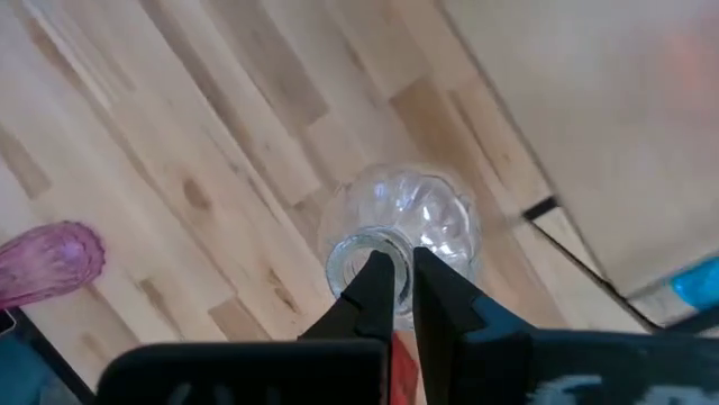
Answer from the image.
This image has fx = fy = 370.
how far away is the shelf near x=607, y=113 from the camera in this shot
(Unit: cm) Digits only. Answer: 15.6
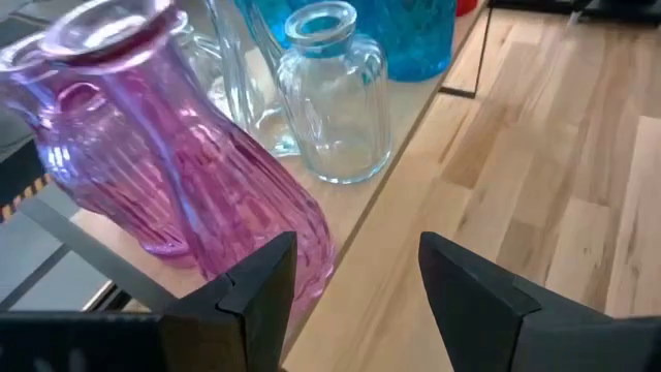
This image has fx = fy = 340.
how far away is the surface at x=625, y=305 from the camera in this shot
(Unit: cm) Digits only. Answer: 27.5
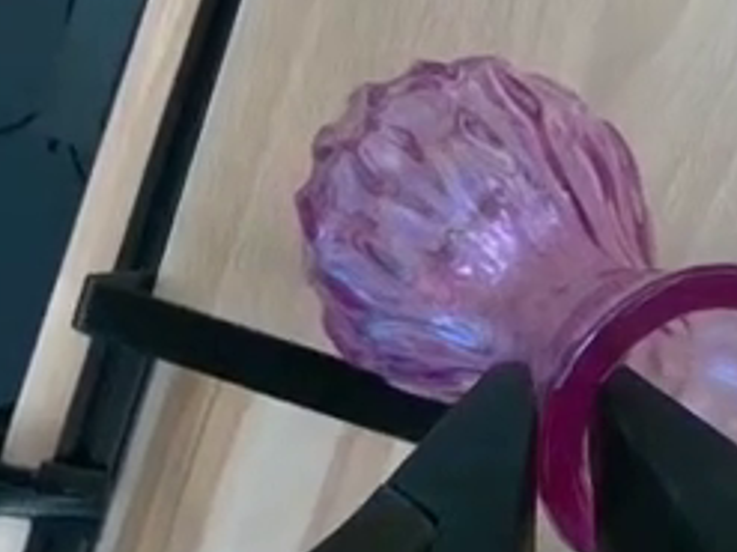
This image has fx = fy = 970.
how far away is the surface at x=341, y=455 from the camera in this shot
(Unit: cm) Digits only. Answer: 36.8
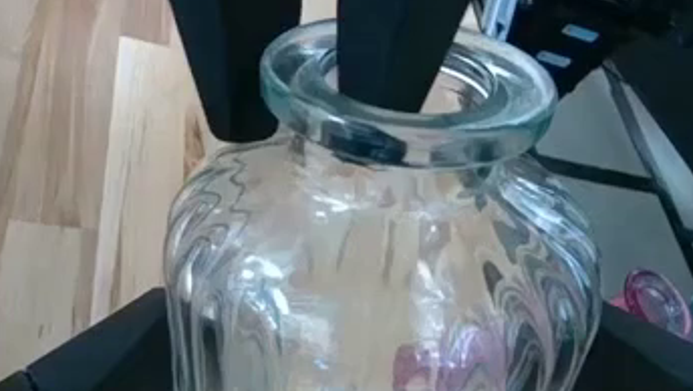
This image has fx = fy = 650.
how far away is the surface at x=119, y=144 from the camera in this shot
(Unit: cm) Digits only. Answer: 37.2
